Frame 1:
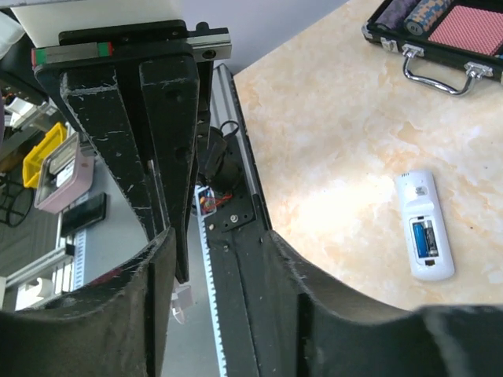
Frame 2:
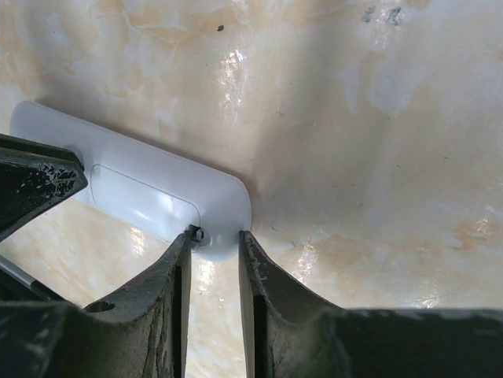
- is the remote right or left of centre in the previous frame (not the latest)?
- right
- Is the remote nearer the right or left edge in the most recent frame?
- left
